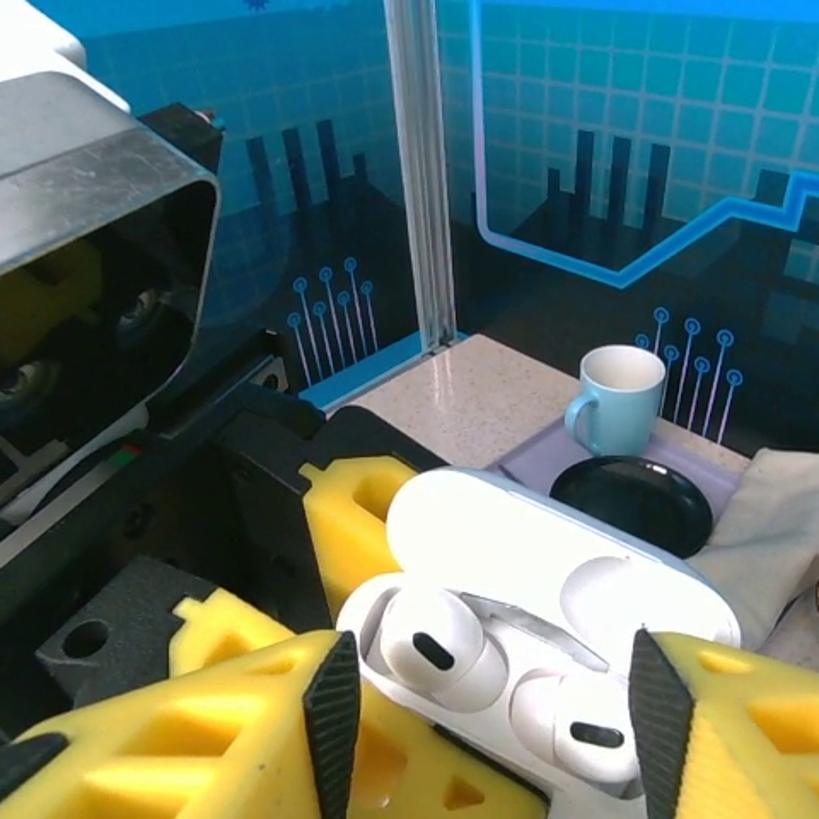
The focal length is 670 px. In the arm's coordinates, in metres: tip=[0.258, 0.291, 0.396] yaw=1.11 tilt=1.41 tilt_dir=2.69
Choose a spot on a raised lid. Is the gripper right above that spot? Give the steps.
Raised lid: at (534, 538)
Going straight down, the gripper lands at: (497, 704)
Offset right in the picture ≈ 0.007 m
Offset up in the picture ≈ 0.020 m
Picture right, in the arm's axes = (cos(yaw), sin(yaw)) = (cos(1.11), sin(1.11)) = (0.445, 0.896)
Picture up, in the arm's axes = (-sin(yaw), cos(yaw)) = (-0.896, 0.445)
Move = offset right × picture right + offset up × picture up = 0.007 × (0.445, 0.896) + 0.020 × (-0.896, 0.445) = (-0.015, 0.015) m
New position = tip + move = (0.258, 0.291) + (-0.015, 0.015) = (0.243, 0.306) m
Distance to move = √((-0.015)² + 0.015²) = 0.021 m
Lined up (within 0.02 m)? 0.021 ≥ 0.02, so no
